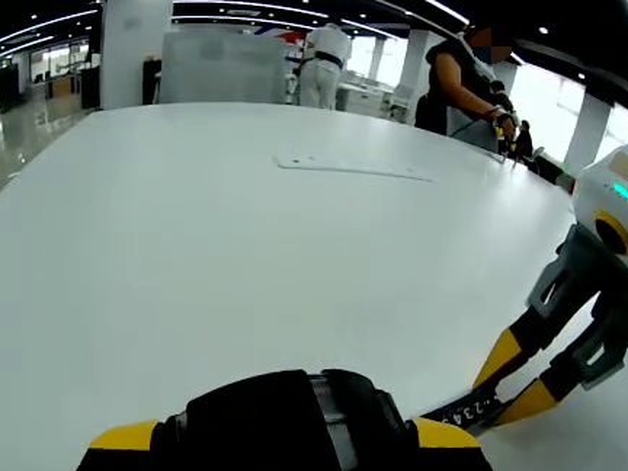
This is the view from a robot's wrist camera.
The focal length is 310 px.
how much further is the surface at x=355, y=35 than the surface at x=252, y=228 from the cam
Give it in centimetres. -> 558.3 cm
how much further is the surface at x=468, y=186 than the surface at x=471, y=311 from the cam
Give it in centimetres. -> 38.5 cm
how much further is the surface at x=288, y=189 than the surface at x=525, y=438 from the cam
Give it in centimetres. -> 25.2 cm
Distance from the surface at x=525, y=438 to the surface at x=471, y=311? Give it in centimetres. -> 13.3 cm
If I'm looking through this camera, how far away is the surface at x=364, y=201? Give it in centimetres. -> 41.7 cm
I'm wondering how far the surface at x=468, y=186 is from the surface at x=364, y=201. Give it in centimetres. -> 37.6 cm
